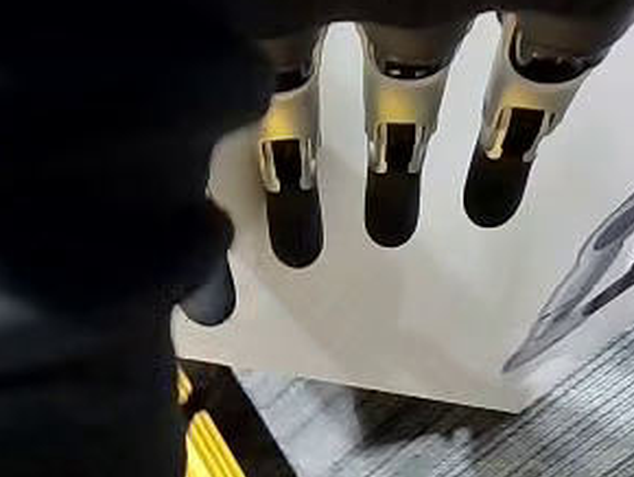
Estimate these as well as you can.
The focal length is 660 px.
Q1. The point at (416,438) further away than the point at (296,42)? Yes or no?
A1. yes

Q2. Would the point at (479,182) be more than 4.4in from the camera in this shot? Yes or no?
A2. yes

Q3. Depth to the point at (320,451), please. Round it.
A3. From the lens, the point at (320,451) is about 24in away.

